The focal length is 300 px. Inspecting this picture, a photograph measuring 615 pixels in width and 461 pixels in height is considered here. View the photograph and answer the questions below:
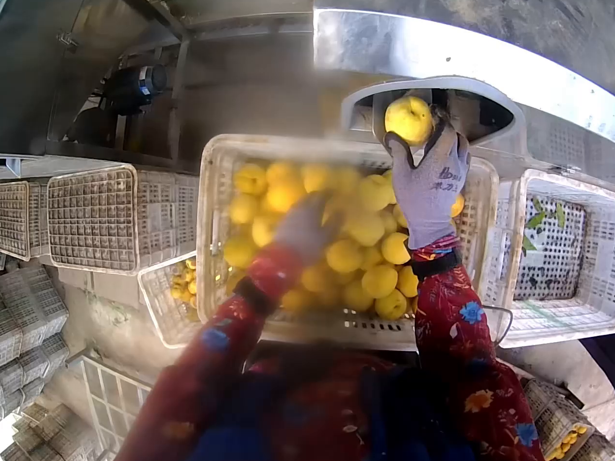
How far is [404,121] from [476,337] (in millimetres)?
274

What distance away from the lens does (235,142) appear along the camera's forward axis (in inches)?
19.12

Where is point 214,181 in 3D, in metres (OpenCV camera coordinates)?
(-0.171, -0.091, 0.527)

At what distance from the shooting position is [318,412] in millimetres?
266

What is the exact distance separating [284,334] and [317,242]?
193 millimetres

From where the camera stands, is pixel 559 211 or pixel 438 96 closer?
pixel 438 96

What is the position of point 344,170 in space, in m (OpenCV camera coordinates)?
(0.070, -0.111, 0.545)

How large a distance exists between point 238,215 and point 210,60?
1.007m

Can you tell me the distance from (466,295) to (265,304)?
25.8 centimetres

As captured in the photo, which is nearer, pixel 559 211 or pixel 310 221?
pixel 310 221

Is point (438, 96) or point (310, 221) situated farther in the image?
point (310, 221)

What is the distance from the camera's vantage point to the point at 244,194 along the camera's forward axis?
0.597 metres

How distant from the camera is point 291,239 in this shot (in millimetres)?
428

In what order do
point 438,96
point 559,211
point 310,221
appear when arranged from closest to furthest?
point 438,96
point 310,221
point 559,211

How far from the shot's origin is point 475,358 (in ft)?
0.923

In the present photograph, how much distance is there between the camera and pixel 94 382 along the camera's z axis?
5.801 ft

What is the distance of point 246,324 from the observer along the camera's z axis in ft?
1.186

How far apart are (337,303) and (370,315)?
80 mm

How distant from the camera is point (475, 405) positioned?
240 mm

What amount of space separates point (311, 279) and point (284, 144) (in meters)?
0.268

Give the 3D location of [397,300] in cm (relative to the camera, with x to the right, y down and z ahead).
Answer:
(18.3, 14.0, 57.2)

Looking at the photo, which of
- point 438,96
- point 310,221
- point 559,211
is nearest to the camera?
point 438,96

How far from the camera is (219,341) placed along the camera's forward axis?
347 mm
